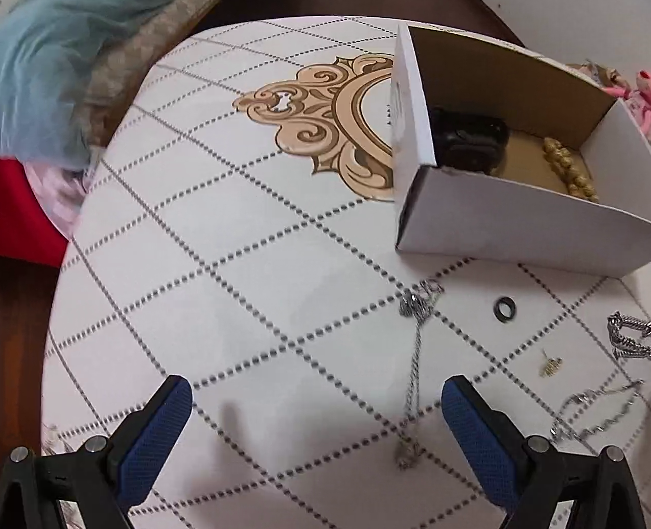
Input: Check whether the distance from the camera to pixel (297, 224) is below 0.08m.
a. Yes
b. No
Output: b. No
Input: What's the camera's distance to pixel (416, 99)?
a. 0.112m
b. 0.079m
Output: a. 0.112m
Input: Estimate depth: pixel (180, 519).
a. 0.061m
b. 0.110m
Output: b. 0.110m
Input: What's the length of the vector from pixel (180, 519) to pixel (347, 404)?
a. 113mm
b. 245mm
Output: a. 113mm
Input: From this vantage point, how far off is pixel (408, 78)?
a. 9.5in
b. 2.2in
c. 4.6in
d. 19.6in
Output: c. 4.6in
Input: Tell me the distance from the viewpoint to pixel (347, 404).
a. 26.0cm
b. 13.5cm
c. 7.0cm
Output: b. 13.5cm
